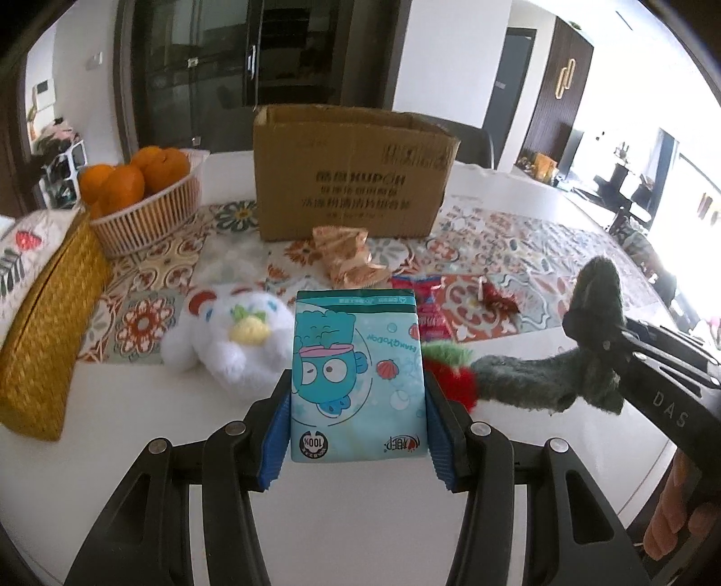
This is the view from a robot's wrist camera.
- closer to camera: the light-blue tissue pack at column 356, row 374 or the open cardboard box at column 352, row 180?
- the light-blue tissue pack
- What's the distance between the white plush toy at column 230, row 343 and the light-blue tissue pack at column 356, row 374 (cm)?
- 9.9 cm
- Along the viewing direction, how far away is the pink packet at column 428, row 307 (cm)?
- 25.4 cm
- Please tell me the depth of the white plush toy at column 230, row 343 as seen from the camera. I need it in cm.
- 16.0 cm
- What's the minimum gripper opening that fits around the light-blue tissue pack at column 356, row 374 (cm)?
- 4.9 cm
